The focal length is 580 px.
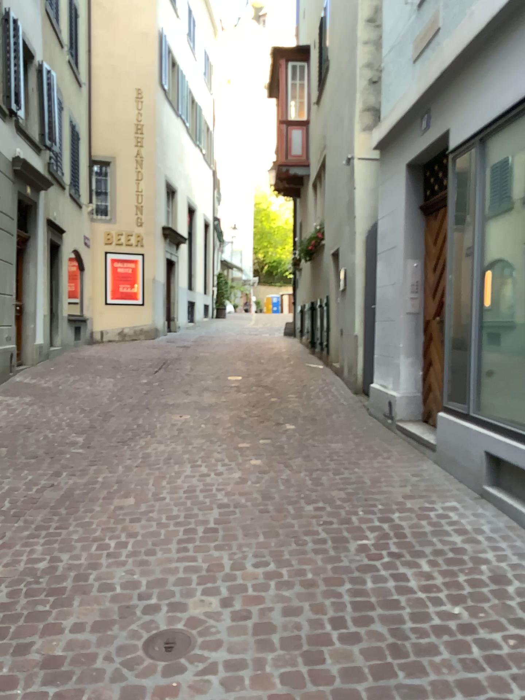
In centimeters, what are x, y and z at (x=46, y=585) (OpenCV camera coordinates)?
(-98, 110, 263)

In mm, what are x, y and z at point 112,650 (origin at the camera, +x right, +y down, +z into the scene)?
(-552, 1140, 2139)

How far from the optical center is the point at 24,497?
12.1 feet

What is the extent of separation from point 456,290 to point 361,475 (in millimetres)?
1460

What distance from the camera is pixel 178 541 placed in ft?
9.96

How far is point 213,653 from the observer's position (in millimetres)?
2125

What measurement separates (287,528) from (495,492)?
1.31 meters

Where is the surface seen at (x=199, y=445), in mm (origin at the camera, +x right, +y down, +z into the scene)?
(-520, 871, 4875)

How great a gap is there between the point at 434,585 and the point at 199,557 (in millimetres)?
1108

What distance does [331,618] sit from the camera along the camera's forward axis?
7.58ft

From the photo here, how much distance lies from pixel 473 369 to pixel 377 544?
149cm

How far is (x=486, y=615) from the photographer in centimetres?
230

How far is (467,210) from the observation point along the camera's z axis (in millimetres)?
3889

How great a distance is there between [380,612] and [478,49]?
344 cm

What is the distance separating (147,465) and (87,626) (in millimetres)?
2076

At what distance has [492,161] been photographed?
3584 millimetres

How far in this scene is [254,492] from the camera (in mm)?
3754

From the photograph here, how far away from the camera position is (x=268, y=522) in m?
3.26
